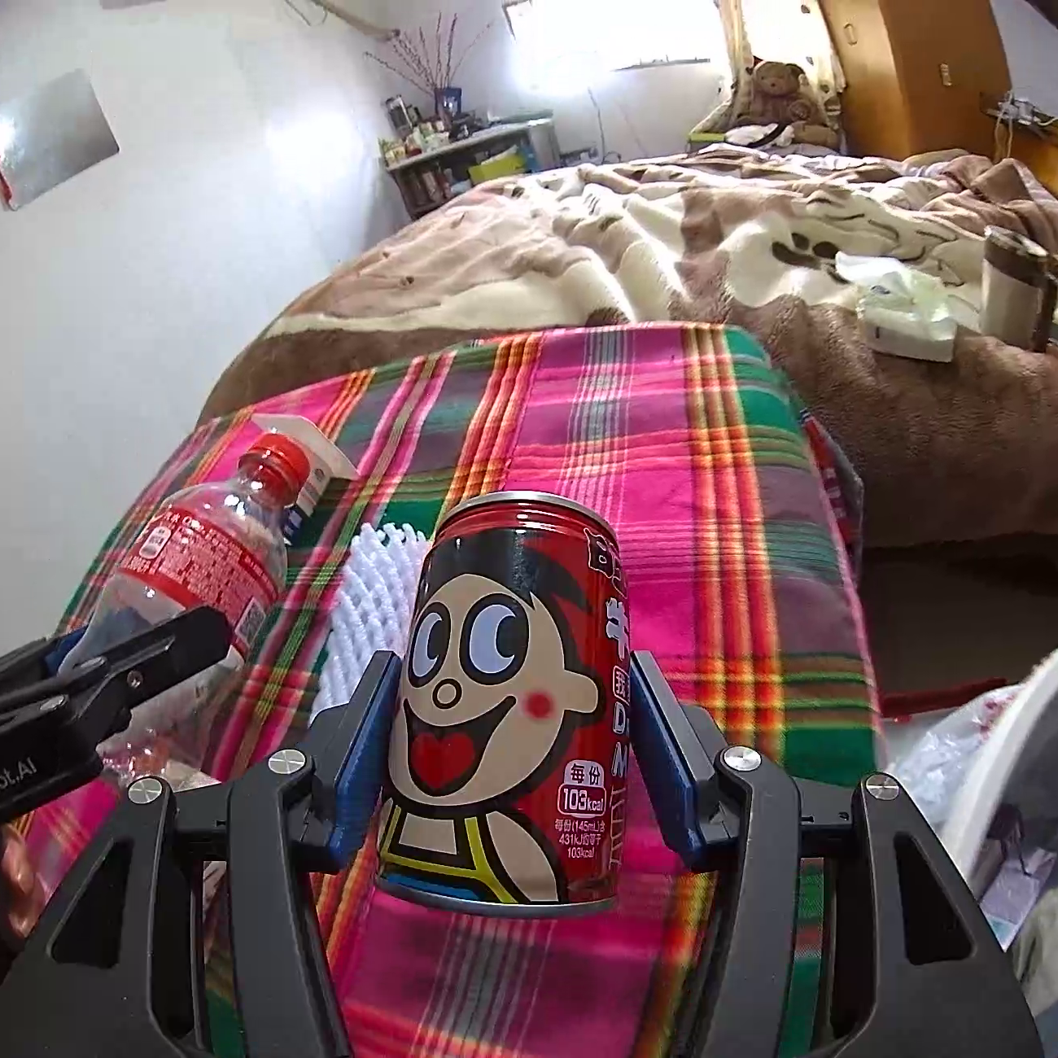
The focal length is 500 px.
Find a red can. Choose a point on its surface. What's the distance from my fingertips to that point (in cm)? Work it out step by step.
Where the fingertips would meet: pixel (510, 679), depth ~ 12.9 cm
Red can: pixel (507, 754), depth ~ 8.2 cm
Ahead = object depth - fingertip depth = 8.2 - 12.9 = -4.7 cm
Right of the fingertips ~ -0.1 cm
Down from the fingertips ~ 0.1 cm
Straight-line distance = sqrt(ahead**2 + right**2 + down**2) = sqrt((-4.7)**2 + (-0.1)**2 + 0.1**2) = 4.7 cm
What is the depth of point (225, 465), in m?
0.385
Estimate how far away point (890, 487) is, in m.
0.340
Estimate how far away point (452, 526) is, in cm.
11.0
